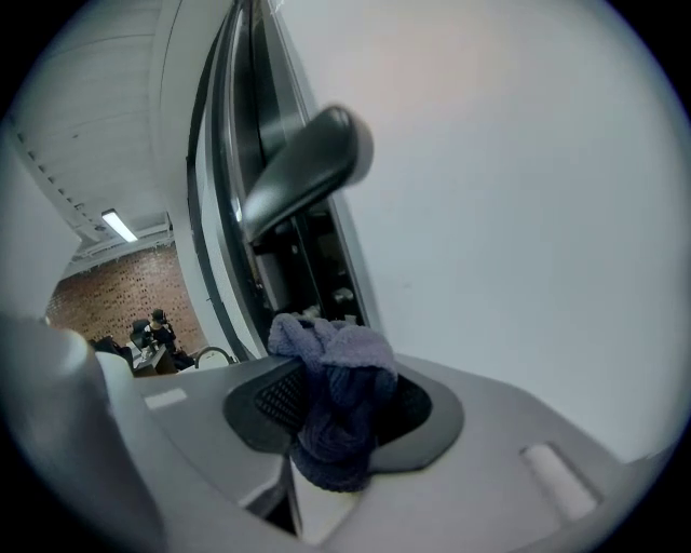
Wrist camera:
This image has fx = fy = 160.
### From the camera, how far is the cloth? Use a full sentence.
The depth of the cloth is 9 cm.

